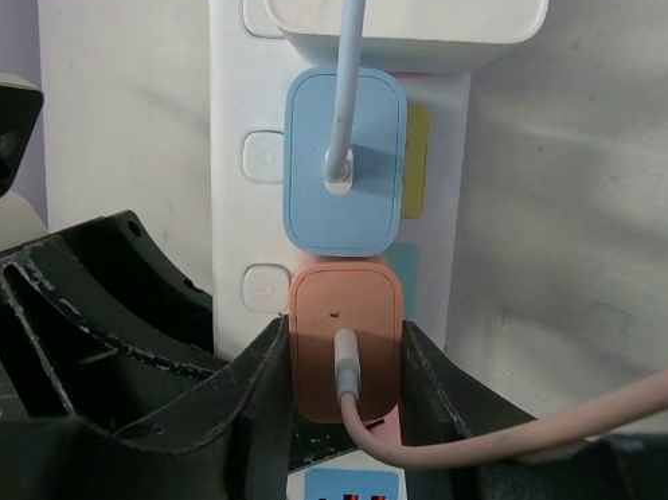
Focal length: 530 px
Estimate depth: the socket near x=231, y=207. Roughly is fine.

That's 6 inches.

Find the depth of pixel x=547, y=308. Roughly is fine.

Maybe 7 inches.

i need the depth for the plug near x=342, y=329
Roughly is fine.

I'd estimate 5 inches.

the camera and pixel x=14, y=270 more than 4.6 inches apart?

yep

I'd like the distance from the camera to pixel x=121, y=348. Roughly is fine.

About 6 inches.

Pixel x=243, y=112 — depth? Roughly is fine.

That's 6 inches.

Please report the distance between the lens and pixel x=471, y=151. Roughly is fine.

About 7 inches from the camera.

